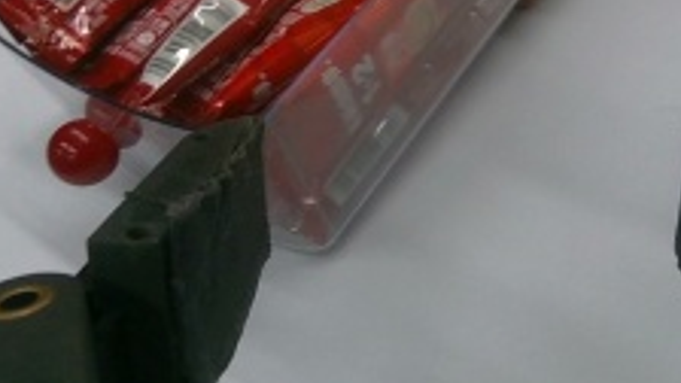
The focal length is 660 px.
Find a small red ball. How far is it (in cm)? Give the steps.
Location: (80, 147)
Opposite edges: (52, 134), (110, 173)
Apparent size = √((110 − 52)² + (173 − 134)²) = 70 px
Physical size ≈ 1.7 cm
Depth = focal length × physical size ÷ apparent size = 660 × 1.7 ÷ 70 = 16.0 cm
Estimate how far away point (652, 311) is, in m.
0.163
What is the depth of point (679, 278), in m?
0.168
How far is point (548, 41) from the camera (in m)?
0.236
